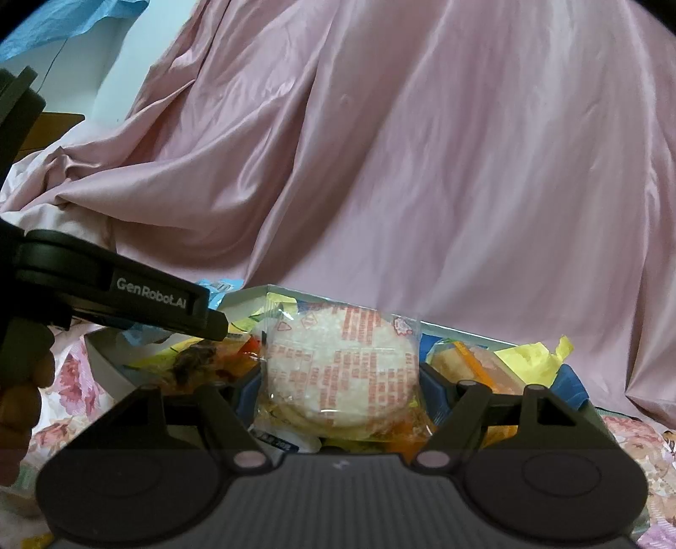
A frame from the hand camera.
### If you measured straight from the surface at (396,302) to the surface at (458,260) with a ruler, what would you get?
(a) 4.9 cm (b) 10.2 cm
(b)

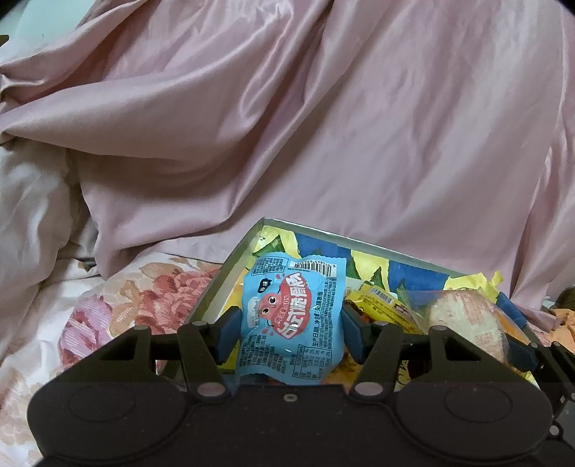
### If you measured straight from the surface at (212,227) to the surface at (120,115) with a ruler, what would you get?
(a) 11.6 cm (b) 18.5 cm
(b)

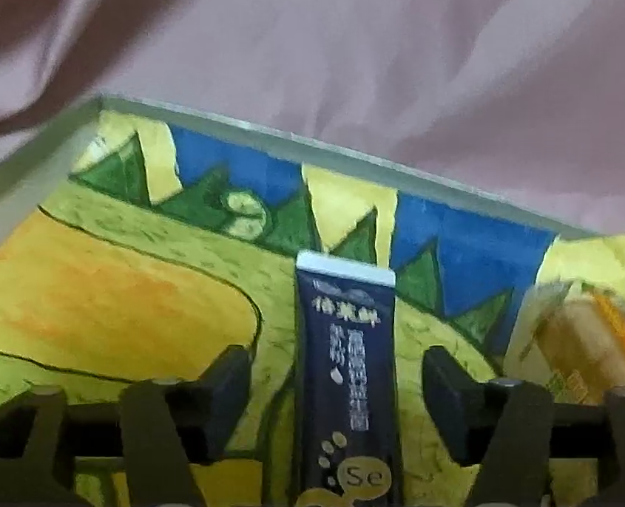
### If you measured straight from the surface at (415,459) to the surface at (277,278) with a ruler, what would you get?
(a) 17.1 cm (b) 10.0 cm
(b)

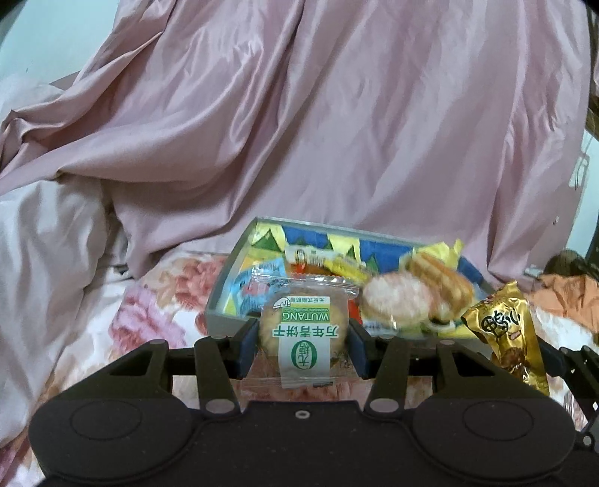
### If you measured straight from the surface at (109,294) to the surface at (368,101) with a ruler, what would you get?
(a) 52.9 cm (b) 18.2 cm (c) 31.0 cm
(a)

